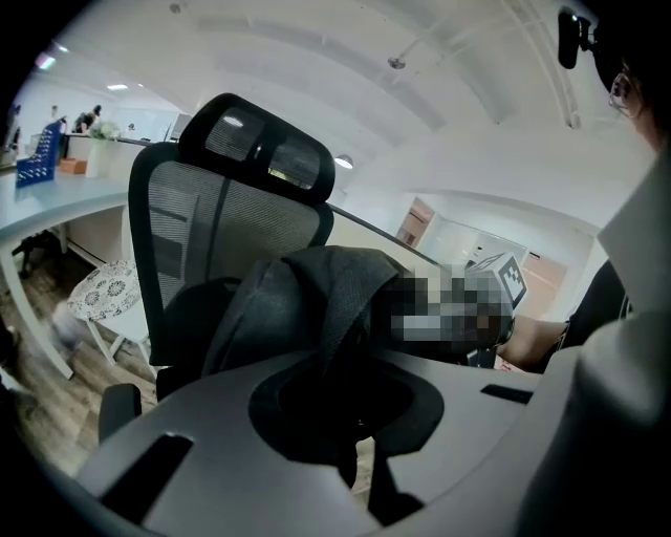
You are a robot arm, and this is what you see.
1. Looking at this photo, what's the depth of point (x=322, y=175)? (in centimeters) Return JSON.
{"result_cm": 37.1}
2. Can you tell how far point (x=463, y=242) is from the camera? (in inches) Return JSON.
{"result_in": 127.8}
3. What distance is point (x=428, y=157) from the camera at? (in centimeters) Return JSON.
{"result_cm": 244.6}
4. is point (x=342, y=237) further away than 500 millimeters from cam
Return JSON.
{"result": true}
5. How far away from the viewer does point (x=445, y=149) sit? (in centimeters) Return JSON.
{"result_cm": 209.9}
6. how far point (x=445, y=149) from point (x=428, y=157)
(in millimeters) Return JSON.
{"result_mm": 383}
